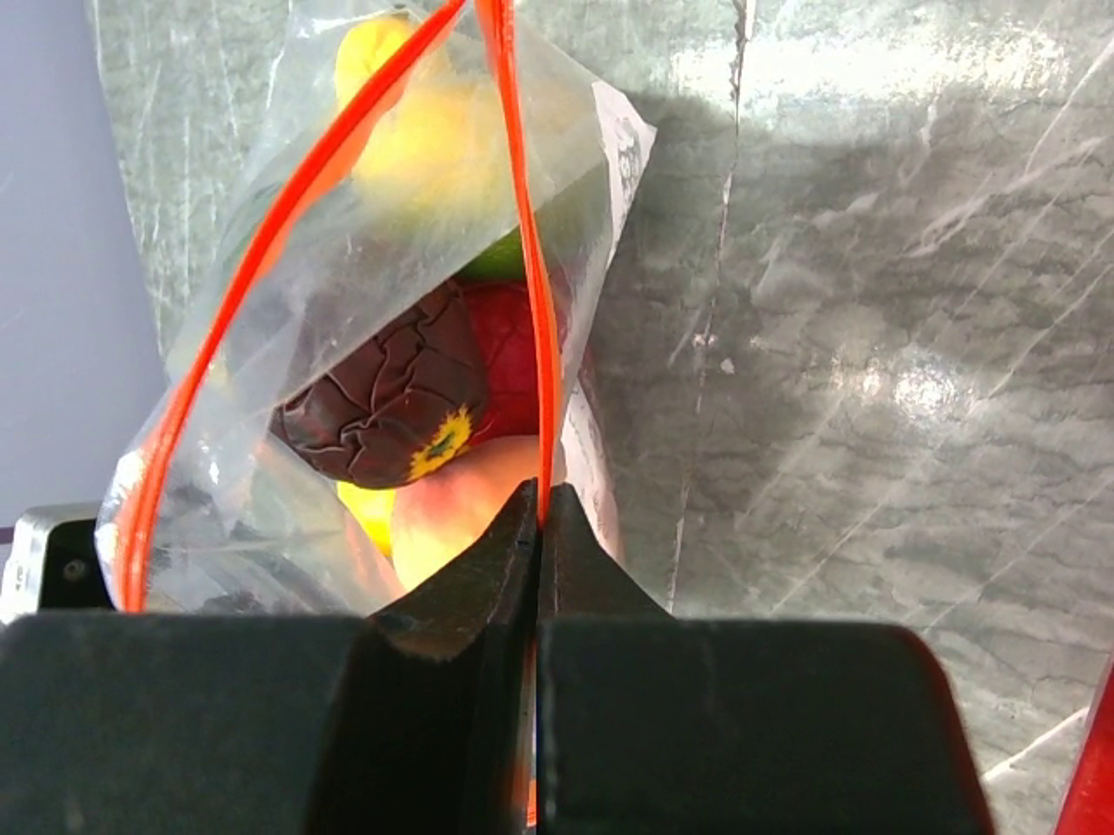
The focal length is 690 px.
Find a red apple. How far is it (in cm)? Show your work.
Pixel: (507, 357)
Edges: (499, 282), (503, 435)
Size in the image = √((503 - 499)² + (435 - 282)²) = 153 px
True size ≈ 4.9 cm
Depth = focal length · true size / size in the image = 690 · 4.9 / 153 = 22.1 cm
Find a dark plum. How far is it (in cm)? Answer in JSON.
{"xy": [373, 411], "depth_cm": 18.9}
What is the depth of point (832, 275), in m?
0.198
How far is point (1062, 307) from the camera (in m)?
0.165
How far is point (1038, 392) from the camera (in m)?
0.173
